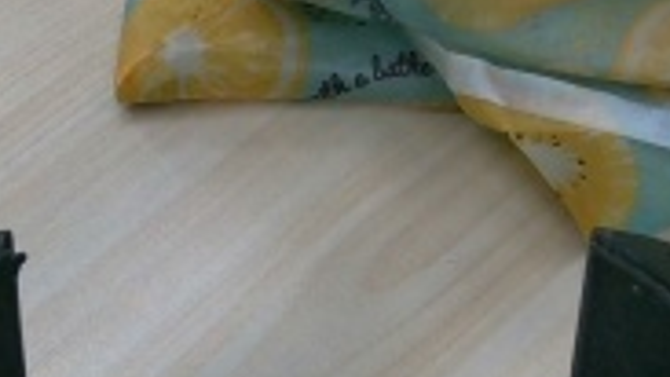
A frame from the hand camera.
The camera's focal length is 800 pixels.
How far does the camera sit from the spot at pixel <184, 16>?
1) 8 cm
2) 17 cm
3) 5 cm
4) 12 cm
2
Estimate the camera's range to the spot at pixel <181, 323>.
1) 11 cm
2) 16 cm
2
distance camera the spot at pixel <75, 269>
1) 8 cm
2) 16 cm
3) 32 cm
2
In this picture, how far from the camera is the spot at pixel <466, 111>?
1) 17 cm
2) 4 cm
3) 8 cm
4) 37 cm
1
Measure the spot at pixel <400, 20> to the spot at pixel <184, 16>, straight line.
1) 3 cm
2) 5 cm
2
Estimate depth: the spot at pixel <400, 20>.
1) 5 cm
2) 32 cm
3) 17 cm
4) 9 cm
3
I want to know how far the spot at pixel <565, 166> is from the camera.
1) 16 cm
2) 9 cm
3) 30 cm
1
